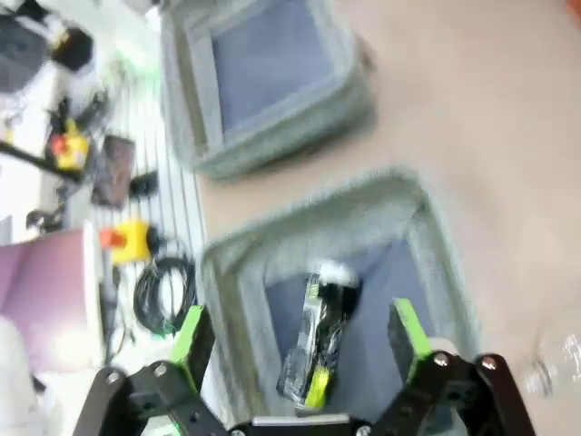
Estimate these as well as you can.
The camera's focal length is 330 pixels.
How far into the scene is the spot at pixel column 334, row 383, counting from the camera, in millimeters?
approx. 310 mm

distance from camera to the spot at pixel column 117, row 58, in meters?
approx. 0.679 m

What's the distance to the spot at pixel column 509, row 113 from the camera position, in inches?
approx. 11.9 in

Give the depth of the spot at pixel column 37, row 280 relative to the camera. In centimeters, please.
approx. 59.4 cm

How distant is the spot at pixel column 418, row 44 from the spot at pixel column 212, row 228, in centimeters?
approx. 35.0 cm

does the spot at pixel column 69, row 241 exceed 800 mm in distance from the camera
no

